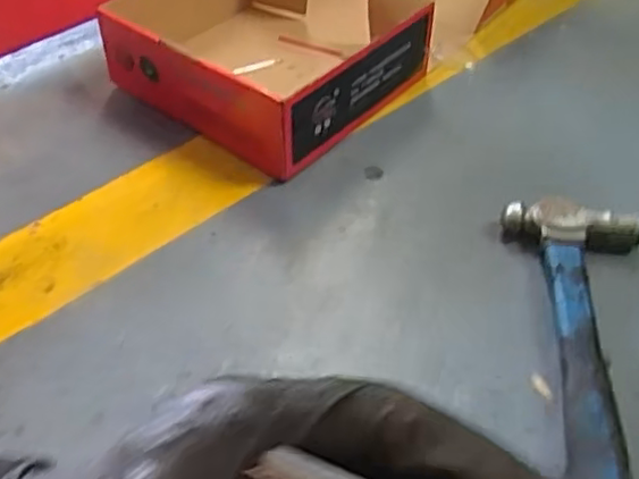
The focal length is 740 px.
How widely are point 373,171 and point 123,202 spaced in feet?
0.761

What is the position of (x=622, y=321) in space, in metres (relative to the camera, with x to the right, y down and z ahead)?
(0.217, 0.057, 0.572)

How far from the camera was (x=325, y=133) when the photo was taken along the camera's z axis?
2.241 feet

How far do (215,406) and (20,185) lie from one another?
0.535 m

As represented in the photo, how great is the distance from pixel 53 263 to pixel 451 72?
0.451 metres

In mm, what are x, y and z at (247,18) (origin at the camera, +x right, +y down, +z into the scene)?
(-89, -270, 875)

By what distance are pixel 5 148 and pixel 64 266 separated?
0.169 meters

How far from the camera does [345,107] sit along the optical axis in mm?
679

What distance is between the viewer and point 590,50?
2.679 ft

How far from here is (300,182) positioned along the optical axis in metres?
0.674

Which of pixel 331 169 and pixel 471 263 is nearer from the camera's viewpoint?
pixel 471 263

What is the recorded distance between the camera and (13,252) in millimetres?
620

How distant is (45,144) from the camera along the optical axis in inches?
27.65

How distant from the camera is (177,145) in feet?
2.358

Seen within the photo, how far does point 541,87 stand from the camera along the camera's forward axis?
0.780 metres

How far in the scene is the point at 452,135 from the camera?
727 mm

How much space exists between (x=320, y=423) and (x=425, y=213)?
484 millimetres

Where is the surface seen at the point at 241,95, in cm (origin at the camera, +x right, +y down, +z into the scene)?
(-7.0, -12.7, 63.5)

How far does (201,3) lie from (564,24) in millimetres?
416
